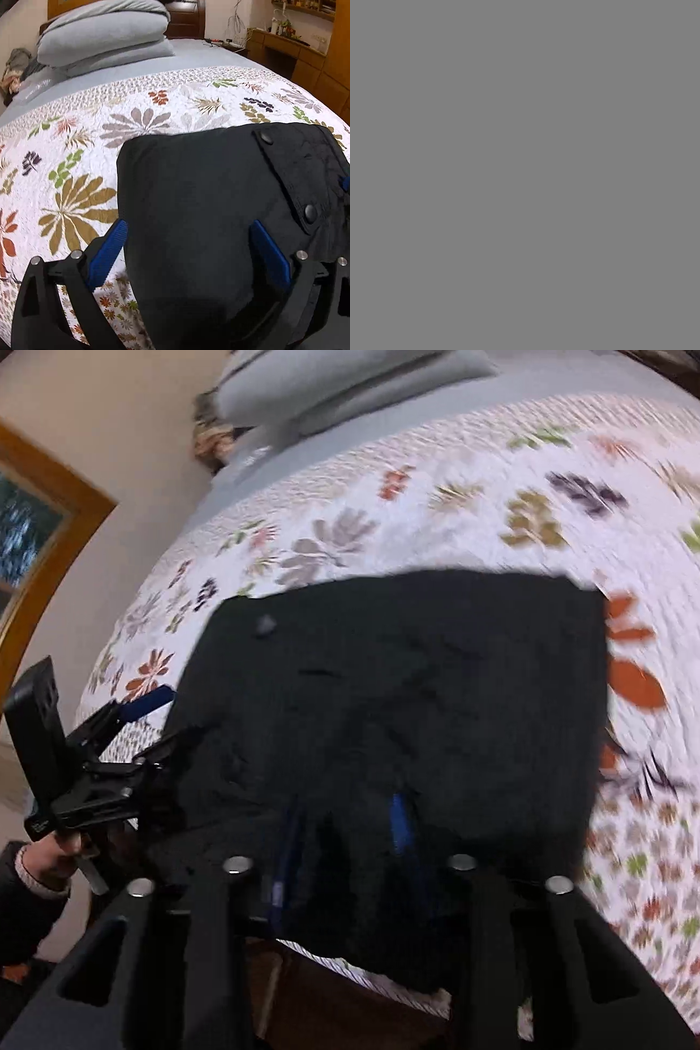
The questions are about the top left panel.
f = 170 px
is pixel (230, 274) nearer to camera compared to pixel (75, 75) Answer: yes
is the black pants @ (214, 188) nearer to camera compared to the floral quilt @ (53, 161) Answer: yes
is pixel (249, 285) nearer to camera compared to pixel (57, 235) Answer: yes
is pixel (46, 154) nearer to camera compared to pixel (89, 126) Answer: yes
